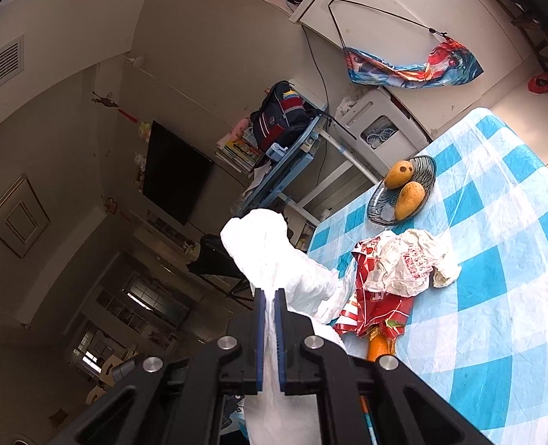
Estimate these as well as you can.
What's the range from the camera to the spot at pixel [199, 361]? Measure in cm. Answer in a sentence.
The spot at pixel [199, 361] lies at roughly 6.3cm from the camera.
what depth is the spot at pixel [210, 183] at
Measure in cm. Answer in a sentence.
Seen from the camera, the spot at pixel [210, 183] lies at a depth of 224.8cm.
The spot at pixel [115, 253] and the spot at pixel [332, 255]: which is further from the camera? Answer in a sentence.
Of the two, the spot at pixel [115, 253] and the spot at pixel [332, 255], the farther is the spot at pixel [115, 253].
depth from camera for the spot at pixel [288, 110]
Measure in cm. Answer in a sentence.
The z-distance from the camera to the spot at pixel [288, 110] is 107.4cm.
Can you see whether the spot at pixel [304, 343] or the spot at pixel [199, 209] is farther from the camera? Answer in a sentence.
Of the spot at pixel [304, 343] and the spot at pixel [199, 209], the one farther from the camera is the spot at pixel [199, 209].
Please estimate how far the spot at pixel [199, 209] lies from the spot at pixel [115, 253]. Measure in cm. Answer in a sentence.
The distance from the spot at pixel [199, 209] to the spot at pixel [115, 253] is 302.4cm.
